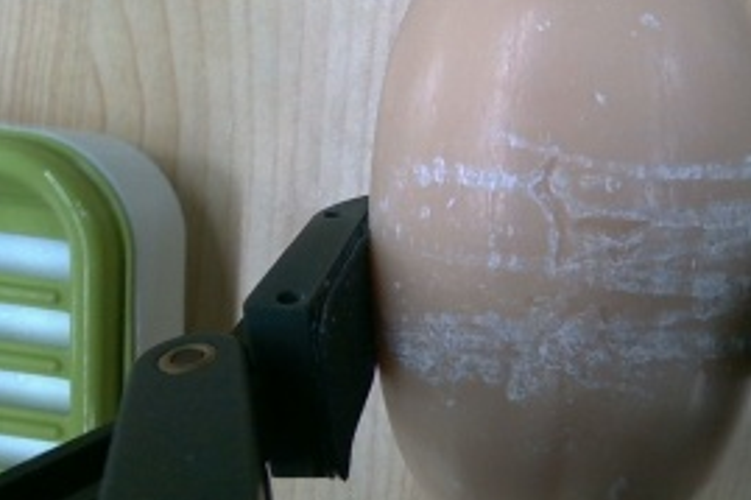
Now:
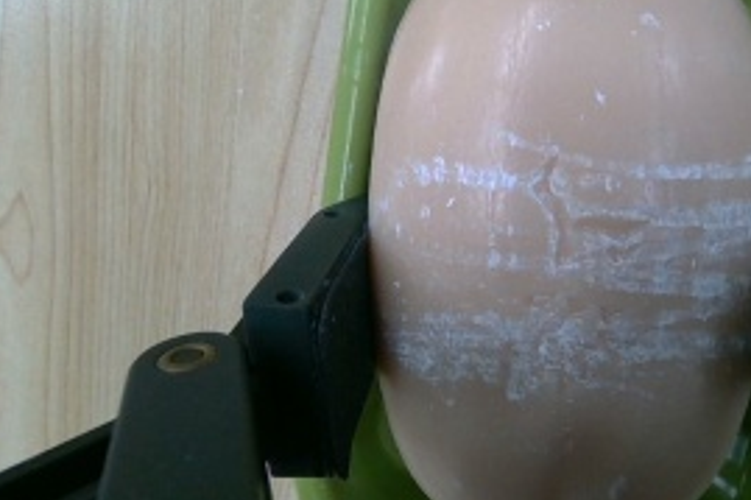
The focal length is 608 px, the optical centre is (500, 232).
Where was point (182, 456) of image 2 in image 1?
on the gripper
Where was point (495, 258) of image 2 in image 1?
moved
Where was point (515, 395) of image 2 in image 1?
moved
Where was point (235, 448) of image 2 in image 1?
on the gripper
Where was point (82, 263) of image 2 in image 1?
out of view
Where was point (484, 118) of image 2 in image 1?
moved
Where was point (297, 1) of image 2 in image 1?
out of view
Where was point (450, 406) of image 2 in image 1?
moved
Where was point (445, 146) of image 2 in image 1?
moved
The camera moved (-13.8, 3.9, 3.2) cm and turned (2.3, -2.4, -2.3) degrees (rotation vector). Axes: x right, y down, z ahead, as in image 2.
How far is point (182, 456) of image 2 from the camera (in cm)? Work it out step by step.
Same point in image 1: it moves with the camera, so can't triangulate
Depth by eye: about 5.4 cm
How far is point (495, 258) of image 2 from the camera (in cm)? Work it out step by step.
Same point in image 1: it moved, so can't triangulate
Depth by eye: about 7.0 cm
